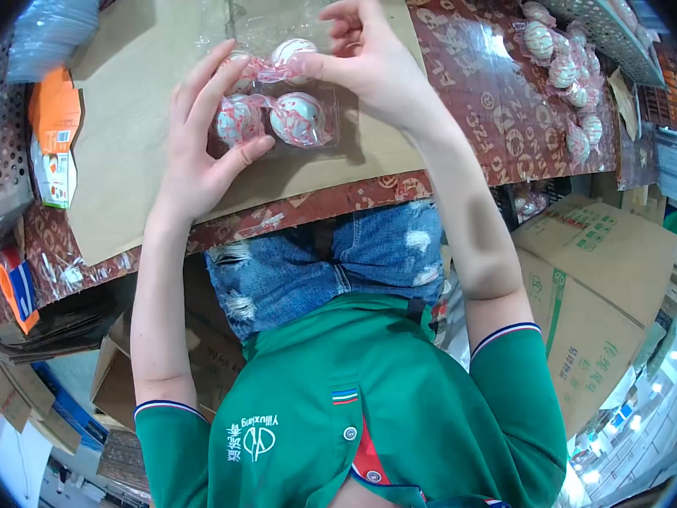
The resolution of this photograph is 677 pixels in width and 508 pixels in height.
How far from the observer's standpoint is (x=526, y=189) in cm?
64.6

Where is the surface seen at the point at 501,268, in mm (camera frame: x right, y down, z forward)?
(164, 14, 225)

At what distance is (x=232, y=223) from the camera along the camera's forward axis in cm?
26.2

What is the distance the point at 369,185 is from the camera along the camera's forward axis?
0.879 feet

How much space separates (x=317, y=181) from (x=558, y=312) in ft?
1.88

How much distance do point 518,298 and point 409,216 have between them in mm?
165

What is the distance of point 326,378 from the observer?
0.719 feet

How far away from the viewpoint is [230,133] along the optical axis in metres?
0.17

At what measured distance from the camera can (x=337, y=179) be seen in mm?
256

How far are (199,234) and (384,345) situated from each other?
0.24 meters

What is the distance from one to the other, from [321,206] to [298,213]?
2.5 centimetres

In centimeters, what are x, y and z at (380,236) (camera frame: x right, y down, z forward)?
(5.5, -2.3, 34.6)

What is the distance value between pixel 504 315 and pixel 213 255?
0.35 m

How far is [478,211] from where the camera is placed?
0.21 m

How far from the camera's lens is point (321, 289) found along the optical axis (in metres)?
0.34

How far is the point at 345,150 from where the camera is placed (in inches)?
9.70

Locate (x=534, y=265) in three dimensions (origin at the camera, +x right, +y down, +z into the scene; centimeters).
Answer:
(45.0, 2.4, 47.6)
